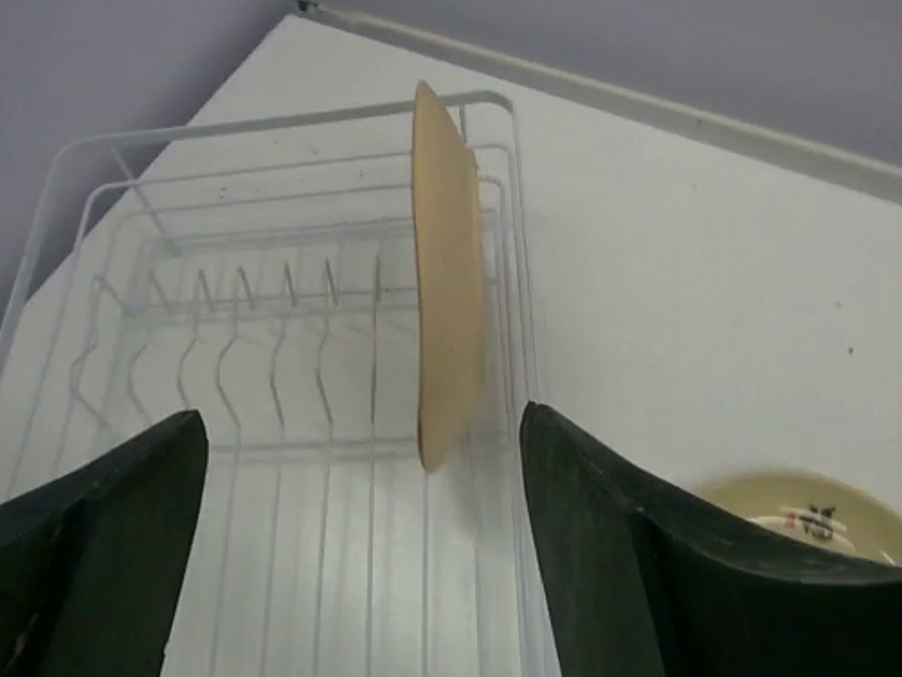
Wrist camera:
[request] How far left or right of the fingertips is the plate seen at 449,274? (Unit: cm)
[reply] My estimate is 3.3 cm right.
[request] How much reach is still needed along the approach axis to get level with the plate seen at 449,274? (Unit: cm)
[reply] About 14.8 cm, forward only.
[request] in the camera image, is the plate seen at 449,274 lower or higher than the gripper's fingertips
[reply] In the camera image, the plate seen at 449,274 appears higher than the gripper's fingertips.
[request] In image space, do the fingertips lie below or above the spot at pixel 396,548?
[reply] The fingertips appear above the spot at pixel 396,548 in the 2D image.
